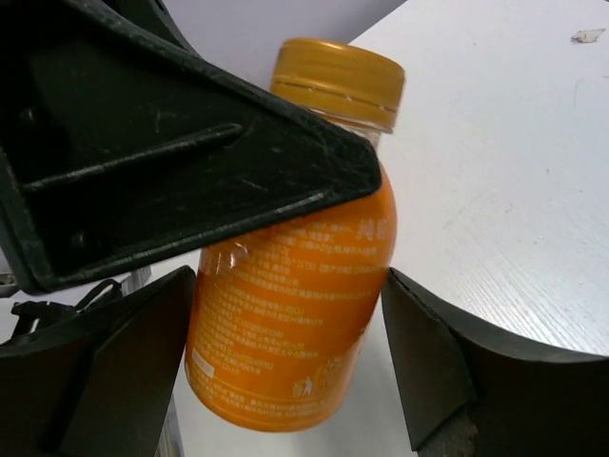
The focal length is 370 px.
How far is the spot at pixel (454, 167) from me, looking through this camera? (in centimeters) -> 43.1cm
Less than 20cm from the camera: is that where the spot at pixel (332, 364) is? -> Yes
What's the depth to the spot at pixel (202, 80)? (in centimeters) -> 9.1cm
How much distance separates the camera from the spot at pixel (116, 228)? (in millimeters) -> 94mm
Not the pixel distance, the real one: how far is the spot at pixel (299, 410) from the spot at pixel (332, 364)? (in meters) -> 0.018m
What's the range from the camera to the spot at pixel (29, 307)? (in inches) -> 16.4in
